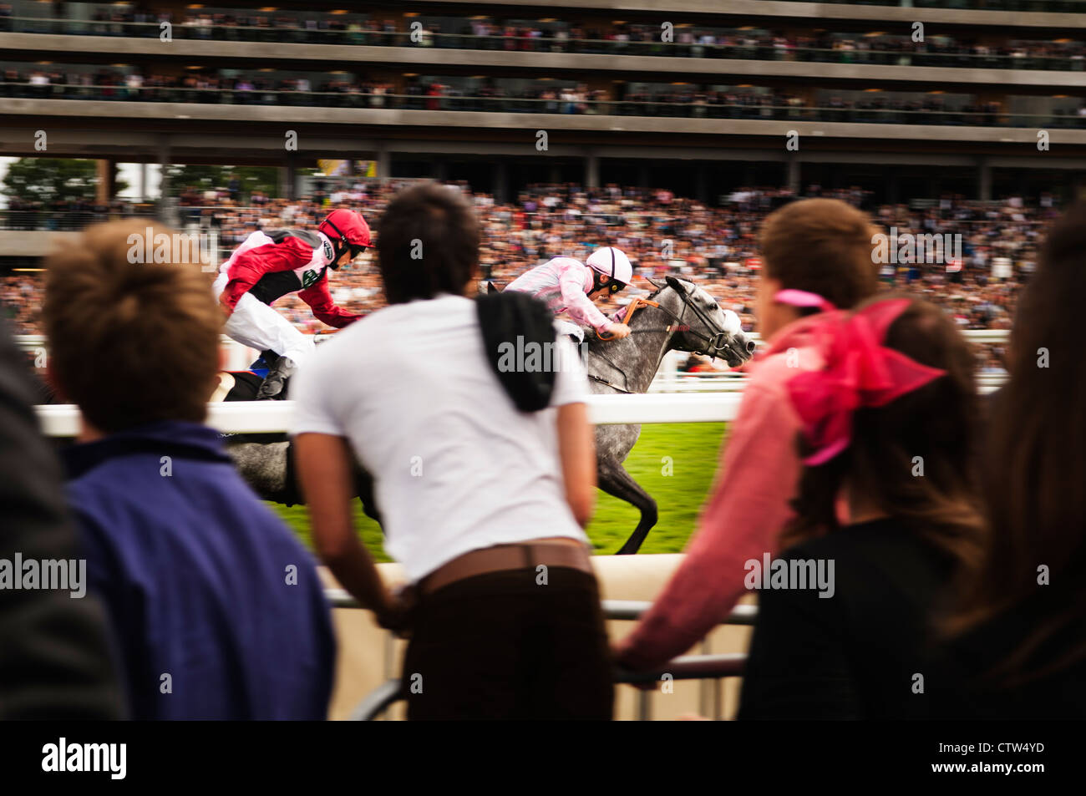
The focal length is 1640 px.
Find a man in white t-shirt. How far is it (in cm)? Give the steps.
Position in the image: (462, 479)
Edges: (392, 201), (518, 718)
Span in pixels = √((518 - 392)² + (718 - 201)²) = 532 px
Physical span ≈ 91.6 cm
Distance = focal length × physical span / span in pixels = 1640 × 91.6 / 532 = 282.4 cm
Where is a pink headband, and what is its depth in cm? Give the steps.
Position in the image: (854, 376)
Edges: (804, 463), (905, 300)
Span in pixels = √((905 - 804)² + (463 - 300)²) = 192 px
Physical span ≈ 28.7 cm
Distance = focal length × physical span / span in pixels = 1640 × 28.7 / 192 = 245.1 cm
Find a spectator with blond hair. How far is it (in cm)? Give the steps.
Position in the image: (174, 499)
Edges: (87, 230), (248, 717)
Span in pixels = √((248 - 87)² + (717 - 230)²) = 513 px
Physical span ≈ 74.8 cm
Distance = focal length × physical span / span in pixels = 1640 × 74.8 / 513 = 239.1 cm
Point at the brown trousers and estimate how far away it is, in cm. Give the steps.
Position in the image: (510, 650)
Edges: (404, 661), (606, 641)
Span in pixels = √((606 - 404)² + (661 - 641)²) = 203 px
Physical span ≈ 34.1 cm
Distance = focal length × physical span / span in pixels = 1640 × 34.1 / 203 = 275.5 cm
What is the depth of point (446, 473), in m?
2.801
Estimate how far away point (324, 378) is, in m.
2.868
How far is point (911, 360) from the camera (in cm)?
245.9
